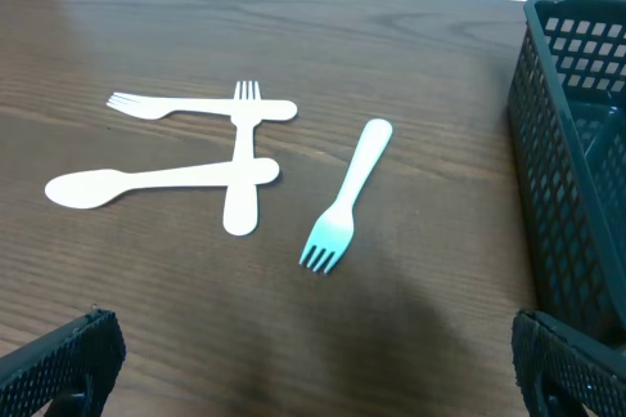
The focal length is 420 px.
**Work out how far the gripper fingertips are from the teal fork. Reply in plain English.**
About 19.4 cm from the teal fork.

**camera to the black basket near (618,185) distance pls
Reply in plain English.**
Close to 30.5 cm.

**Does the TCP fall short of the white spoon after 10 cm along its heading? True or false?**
True

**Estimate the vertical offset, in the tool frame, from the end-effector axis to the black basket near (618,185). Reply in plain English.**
The up/down offset of the black basket near (618,185) from the tool axis, in the gripper's frame, is 6.2 cm down.

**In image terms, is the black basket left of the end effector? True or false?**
False

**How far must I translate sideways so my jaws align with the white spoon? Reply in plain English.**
Roughly 15.2 cm to the left for the white spoon.

